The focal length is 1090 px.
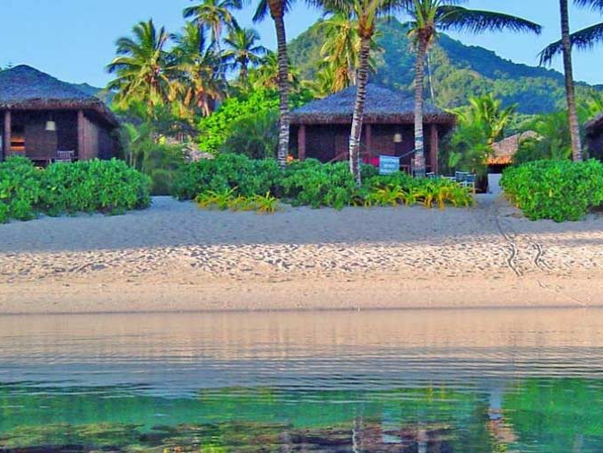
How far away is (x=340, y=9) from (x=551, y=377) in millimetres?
17975

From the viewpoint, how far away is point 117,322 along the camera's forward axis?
14113 millimetres

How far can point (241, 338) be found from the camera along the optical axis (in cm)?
1193

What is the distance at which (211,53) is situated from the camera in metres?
51.5

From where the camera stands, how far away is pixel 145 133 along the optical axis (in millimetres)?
30258

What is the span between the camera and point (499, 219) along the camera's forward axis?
911 inches

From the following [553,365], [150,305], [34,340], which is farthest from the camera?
[150,305]

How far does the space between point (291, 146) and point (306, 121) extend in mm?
2370

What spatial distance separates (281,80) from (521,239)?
28.7 feet

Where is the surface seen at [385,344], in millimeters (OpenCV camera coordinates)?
(852, 1197, 11014)

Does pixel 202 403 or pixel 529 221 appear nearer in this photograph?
pixel 202 403

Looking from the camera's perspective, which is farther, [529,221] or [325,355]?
[529,221]

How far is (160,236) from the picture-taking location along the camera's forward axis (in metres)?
20.7

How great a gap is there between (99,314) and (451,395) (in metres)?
8.36

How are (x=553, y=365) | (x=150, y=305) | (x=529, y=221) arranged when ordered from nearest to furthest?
(x=553, y=365) < (x=150, y=305) < (x=529, y=221)

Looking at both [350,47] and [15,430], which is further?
[350,47]

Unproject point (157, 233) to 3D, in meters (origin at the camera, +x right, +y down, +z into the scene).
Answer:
(-2.76, 0.14, 21.02)

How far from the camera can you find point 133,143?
1191 inches

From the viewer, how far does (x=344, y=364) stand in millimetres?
9594

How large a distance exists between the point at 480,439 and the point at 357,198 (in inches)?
724

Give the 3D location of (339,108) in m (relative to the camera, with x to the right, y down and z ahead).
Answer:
(1.04, -3.24, 30.06)

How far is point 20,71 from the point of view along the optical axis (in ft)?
97.6

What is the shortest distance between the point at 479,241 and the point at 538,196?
3.17 meters
